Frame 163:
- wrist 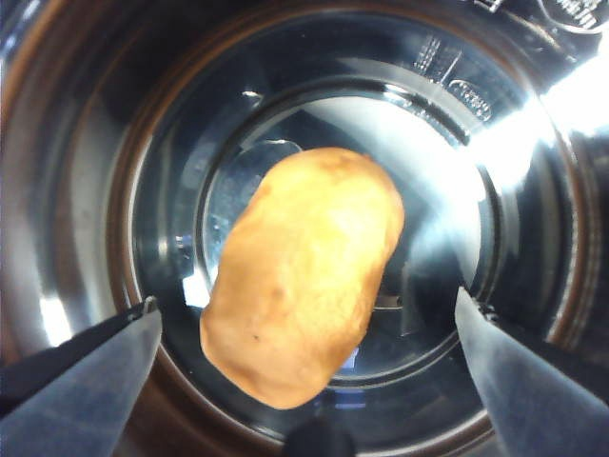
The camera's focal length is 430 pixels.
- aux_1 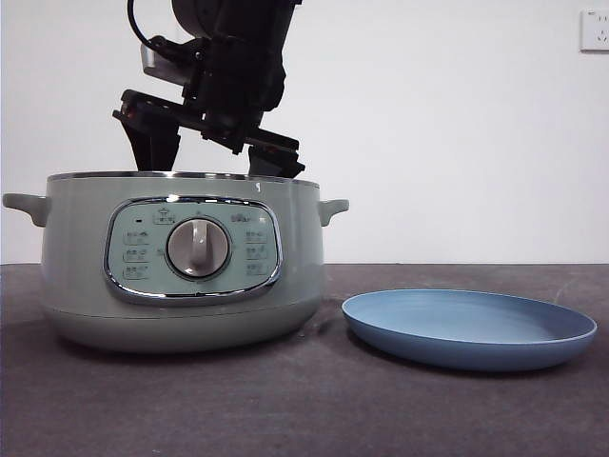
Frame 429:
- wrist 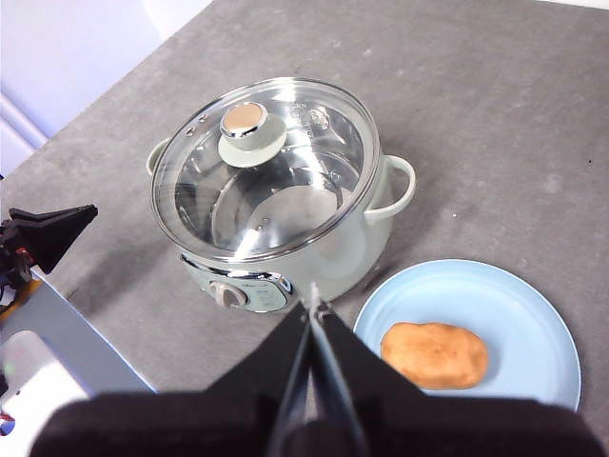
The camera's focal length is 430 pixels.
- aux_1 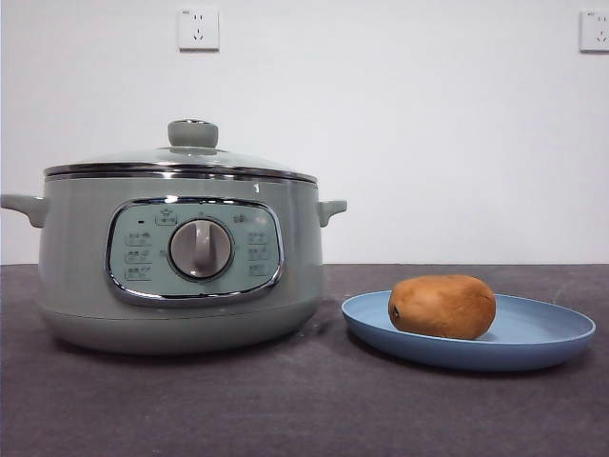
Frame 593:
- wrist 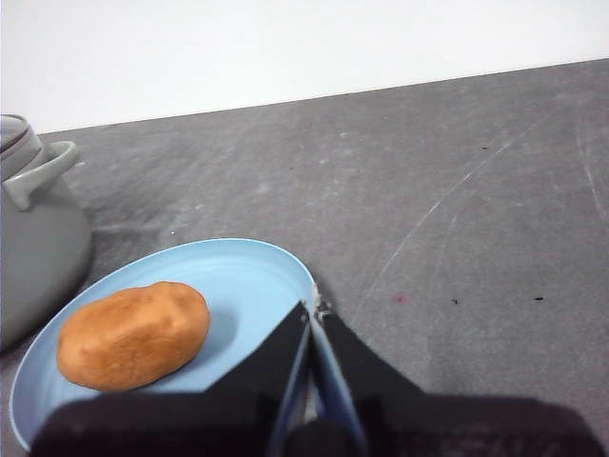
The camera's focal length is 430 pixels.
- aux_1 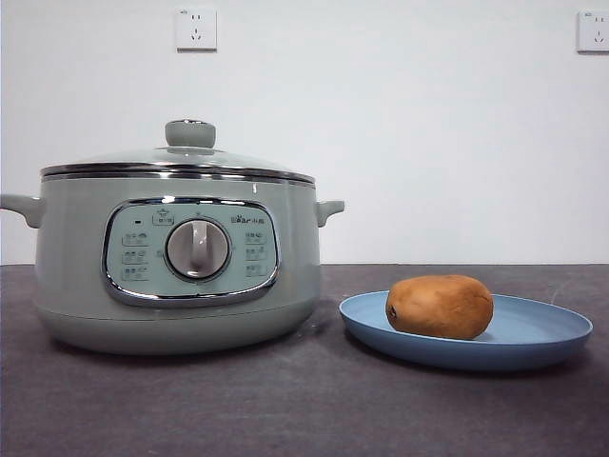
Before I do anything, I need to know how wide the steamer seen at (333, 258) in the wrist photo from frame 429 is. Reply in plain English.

238 mm

